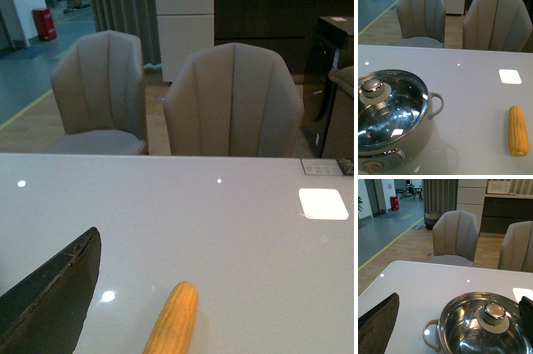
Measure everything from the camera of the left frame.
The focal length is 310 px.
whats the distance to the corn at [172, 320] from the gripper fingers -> The distance from the fingertips to the corn at [172, 320] is 31.7 centimetres.
